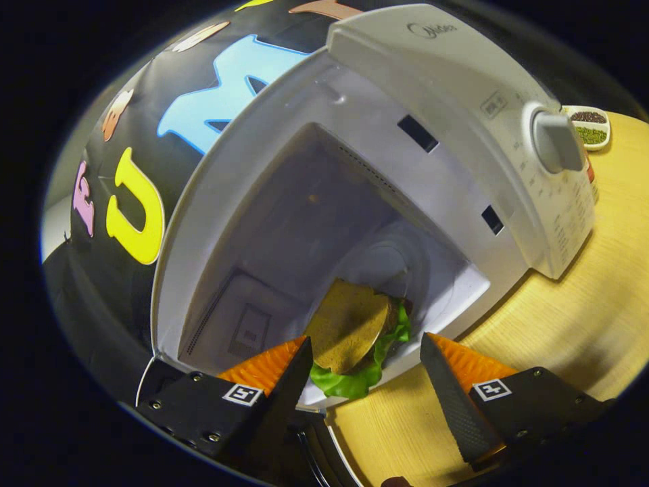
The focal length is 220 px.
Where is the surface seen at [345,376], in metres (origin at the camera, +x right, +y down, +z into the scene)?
(0.011, 0.114, 0.138)

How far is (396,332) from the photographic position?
5.73 inches

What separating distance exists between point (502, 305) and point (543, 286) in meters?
0.041

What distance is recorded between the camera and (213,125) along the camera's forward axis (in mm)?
353

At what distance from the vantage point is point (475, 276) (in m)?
0.134

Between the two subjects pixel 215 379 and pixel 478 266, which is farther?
pixel 478 266

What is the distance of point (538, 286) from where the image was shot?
0.109 meters

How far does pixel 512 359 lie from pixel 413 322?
0.092 metres

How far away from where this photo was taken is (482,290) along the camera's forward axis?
4.86 inches

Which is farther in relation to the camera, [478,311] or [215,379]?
[478,311]

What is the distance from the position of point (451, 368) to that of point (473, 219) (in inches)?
3.68

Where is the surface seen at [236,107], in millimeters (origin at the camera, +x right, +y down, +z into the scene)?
(-193, -306, 335)

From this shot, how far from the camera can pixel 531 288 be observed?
0.115 metres

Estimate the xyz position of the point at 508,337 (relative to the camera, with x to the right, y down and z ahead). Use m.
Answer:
(0.135, 0.083, 0.109)

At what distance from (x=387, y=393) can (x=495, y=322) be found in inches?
5.15

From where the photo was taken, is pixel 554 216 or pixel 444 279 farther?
pixel 444 279

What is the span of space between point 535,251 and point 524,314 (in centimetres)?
6.0

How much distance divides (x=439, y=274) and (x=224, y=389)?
18.0cm

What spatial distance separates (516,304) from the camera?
12.0 cm

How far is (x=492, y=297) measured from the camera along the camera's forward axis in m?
0.126

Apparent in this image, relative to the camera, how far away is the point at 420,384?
145mm
